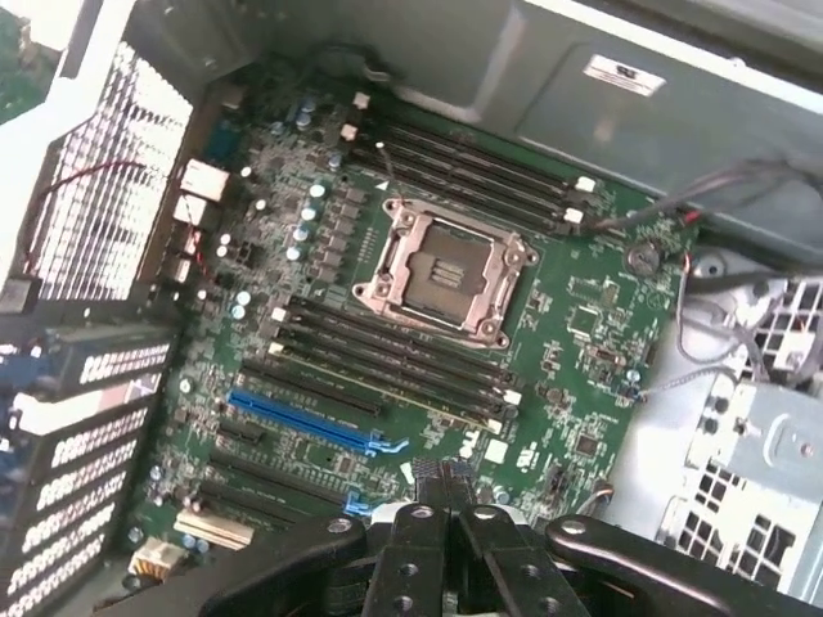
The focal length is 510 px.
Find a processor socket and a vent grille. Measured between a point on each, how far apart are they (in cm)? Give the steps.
Processor socket: pixel (446, 273), depth ~ 31.7 cm
Vent grille: pixel (95, 224), depth ~ 22.7 cm
Difference in the image plane ~ 16.6 cm
Depth difference = 31.7 - 22.7 = 9.0 cm
Total distance = sqrt(difference in the image plane**2 + depth difference**2) = sqrt(16.6**2 + 9.0**2) = 18.9 cm
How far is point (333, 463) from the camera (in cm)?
32.1
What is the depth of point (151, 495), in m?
0.318
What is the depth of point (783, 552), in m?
0.262
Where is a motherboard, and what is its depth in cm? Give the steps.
Pixel: (401, 301)
Edges: (179, 300), (637, 399)
Apparent span = sqrt((637 - 179)**2 + (399 - 300)**2) = 469 px
Real span ~ 29.2 cm
Distance = focal length * real span / apparent span = 510 * 29.2 / 469 = 31.8 cm
